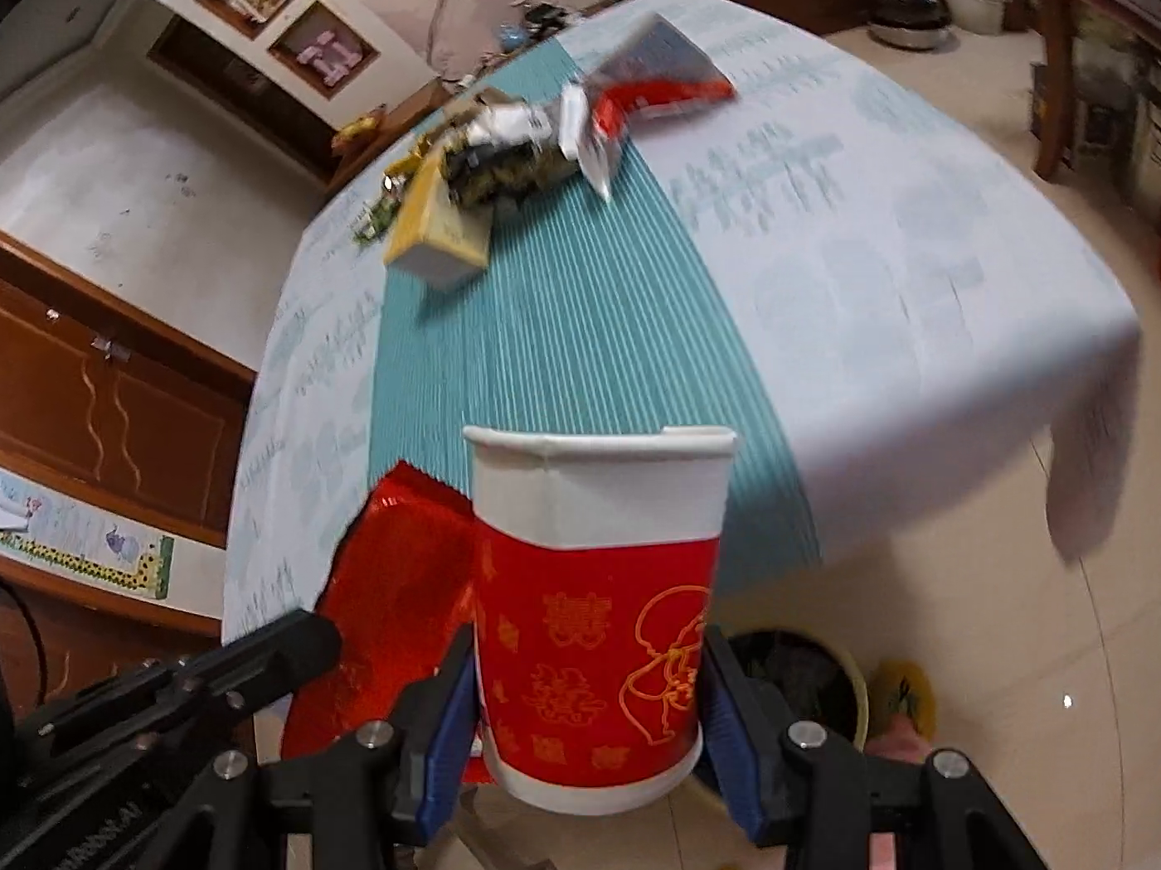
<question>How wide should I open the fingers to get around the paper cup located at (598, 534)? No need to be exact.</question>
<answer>roughly 44 millimetres</answer>
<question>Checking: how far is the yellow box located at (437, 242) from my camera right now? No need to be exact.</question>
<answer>roughly 267 millimetres</answer>
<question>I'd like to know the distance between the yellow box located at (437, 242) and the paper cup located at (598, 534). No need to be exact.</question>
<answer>roughly 263 millimetres</answer>
